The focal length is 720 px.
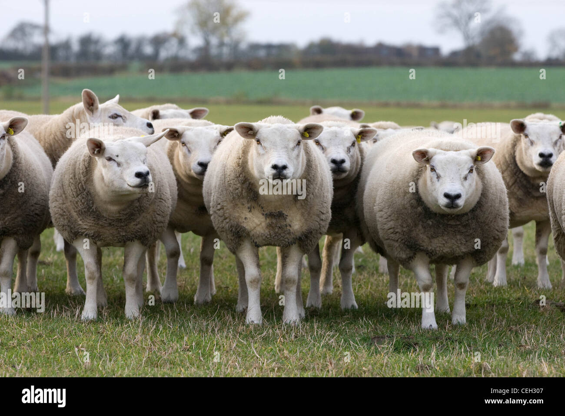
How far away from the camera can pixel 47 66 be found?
26.1 metres

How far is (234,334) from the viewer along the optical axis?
5.82 metres

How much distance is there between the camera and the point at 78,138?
734 cm

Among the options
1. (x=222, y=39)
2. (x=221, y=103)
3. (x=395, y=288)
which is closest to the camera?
(x=395, y=288)

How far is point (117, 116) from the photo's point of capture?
317 inches

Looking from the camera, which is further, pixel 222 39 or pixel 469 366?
pixel 222 39

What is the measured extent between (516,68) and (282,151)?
4563cm

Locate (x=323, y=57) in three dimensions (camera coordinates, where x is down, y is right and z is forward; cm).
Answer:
(-994, 271, 4756)

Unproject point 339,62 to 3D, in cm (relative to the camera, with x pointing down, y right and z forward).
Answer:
(-964, 379, 4778)

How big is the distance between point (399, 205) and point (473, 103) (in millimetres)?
31852

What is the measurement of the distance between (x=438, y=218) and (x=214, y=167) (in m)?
2.15

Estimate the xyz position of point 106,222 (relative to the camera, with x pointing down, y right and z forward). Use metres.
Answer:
(0.13, -1.55, 6.37)

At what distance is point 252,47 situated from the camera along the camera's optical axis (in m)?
50.5

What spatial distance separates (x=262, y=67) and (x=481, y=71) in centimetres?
1412

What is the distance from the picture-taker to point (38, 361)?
5070 mm

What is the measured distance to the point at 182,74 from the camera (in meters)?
46.0

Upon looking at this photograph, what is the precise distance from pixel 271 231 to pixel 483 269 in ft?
14.8

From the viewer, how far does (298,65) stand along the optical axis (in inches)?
1839

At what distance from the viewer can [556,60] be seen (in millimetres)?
48125

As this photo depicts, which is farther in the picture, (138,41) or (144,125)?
(138,41)

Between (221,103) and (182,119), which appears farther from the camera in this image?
(221,103)
